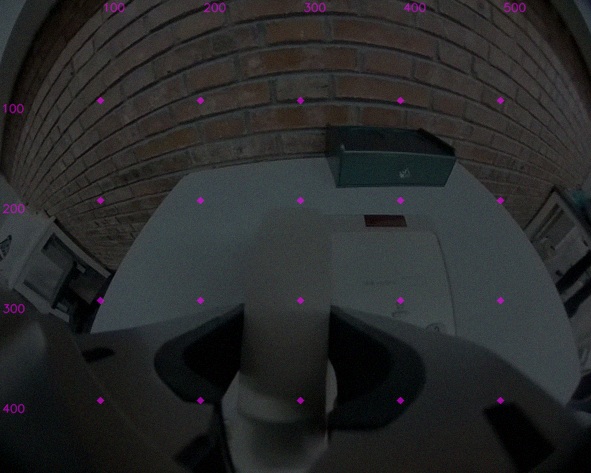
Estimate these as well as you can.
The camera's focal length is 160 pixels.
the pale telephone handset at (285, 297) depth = 96 mm
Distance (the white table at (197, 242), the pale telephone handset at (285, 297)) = 201 mm
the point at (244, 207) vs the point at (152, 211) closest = the point at (244, 207)
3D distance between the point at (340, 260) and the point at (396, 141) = 295 mm
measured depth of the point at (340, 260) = 130 mm
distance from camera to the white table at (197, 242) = 232 mm
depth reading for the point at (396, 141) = 269 mm
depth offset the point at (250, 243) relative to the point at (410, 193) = -51 mm
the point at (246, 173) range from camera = 362 mm
